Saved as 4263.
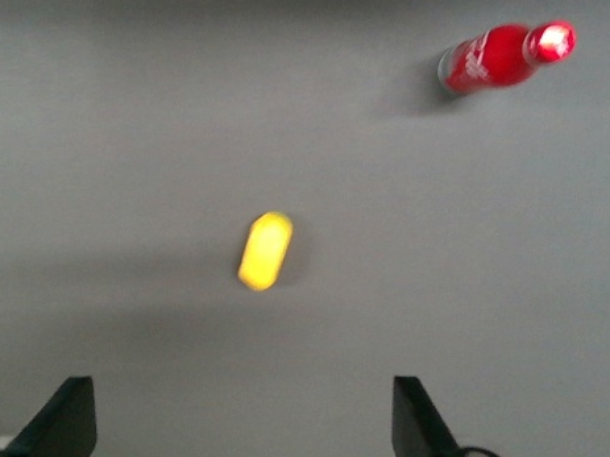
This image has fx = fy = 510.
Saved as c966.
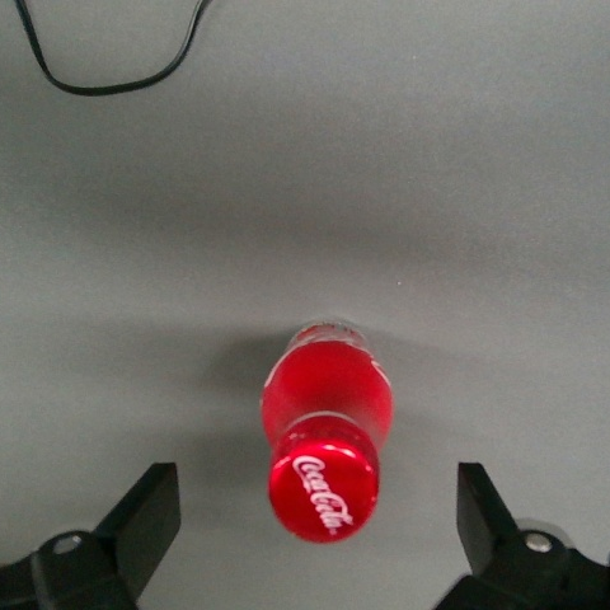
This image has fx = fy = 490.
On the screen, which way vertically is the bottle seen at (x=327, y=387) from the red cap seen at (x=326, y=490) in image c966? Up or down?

up

